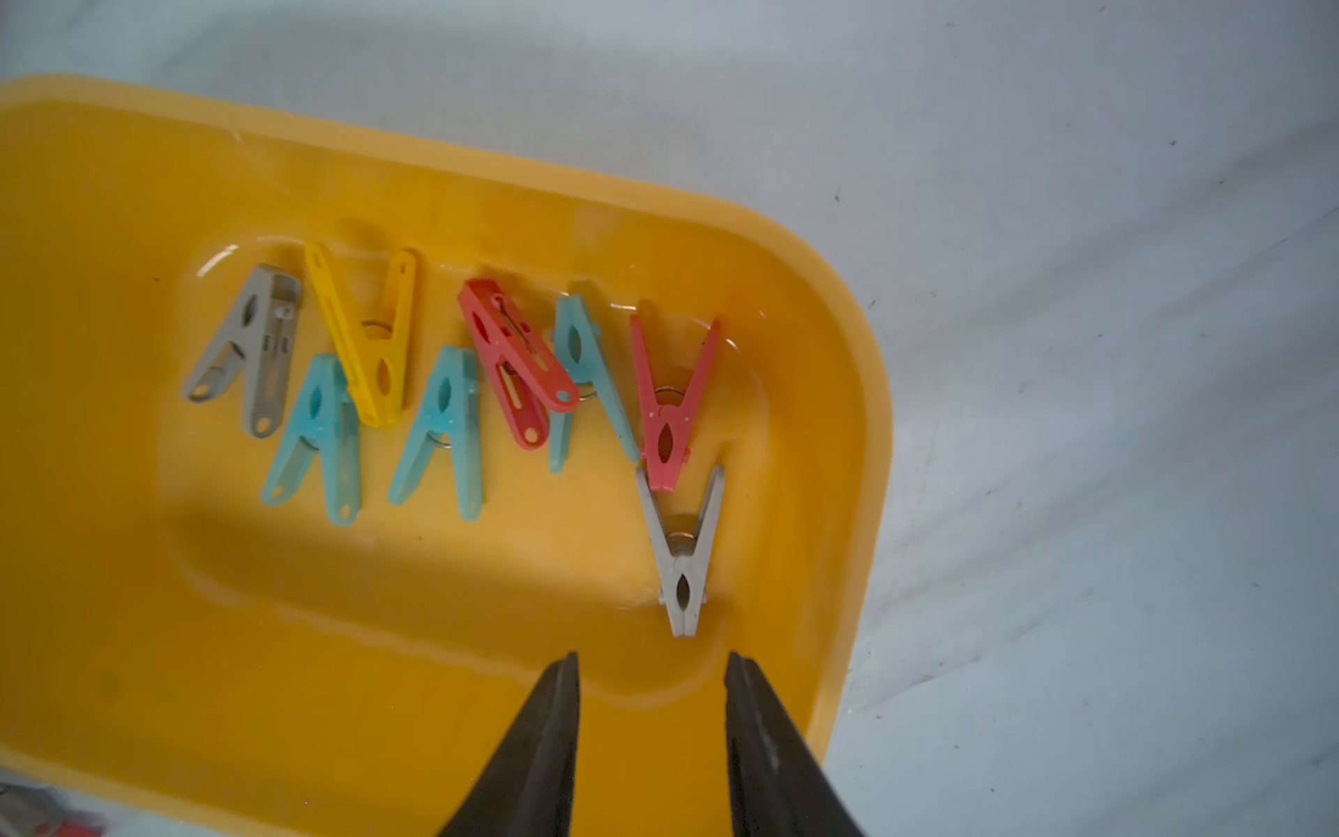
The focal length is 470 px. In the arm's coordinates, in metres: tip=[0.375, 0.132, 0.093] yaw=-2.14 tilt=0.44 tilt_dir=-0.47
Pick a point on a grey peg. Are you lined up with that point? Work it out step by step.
Grey peg: pixel (680, 566)
Where the gripper would land: (668, 571)
Offset right in the picture: about 0.004 m
Offset up in the picture: about 0.003 m
Picture right, in the arm's axes = (cos(yaw), sin(yaw)) = (cos(-2.14), sin(-2.14)) = (-0.539, -0.842)
Picture up, in the arm's axes = (-sin(yaw), cos(yaw)) = (0.842, -0.539)
Move = offset right * picture right + offset up * picture up = 0.004 * (-0.539, -0.842) + 0.003 * (0.842, -0.539) = (0.000, -0.005) m
Goal = tip + move = (0.375, 0.132) + (0.000, -0.005) = (0.375, 0.127) m
Distance to move = sqrt(0.000^2 + (-0.005)^2) = 0.005 m
Lined up (within 0.02 m)? 0.005 < 0.02, so yes
